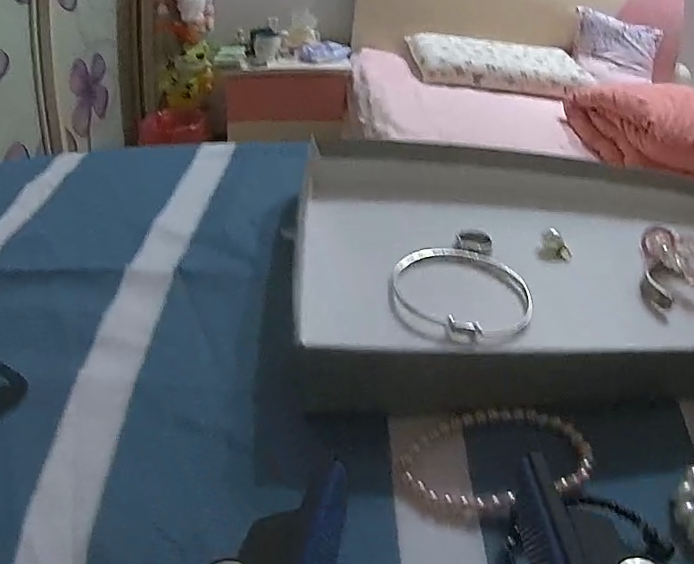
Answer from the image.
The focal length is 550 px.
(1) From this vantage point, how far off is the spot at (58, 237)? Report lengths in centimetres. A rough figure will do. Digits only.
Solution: 31
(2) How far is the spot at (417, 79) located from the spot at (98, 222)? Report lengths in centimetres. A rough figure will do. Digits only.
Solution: 165
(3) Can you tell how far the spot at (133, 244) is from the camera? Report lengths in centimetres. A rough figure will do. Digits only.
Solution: 30
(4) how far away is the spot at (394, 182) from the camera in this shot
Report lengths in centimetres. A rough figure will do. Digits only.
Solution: 36
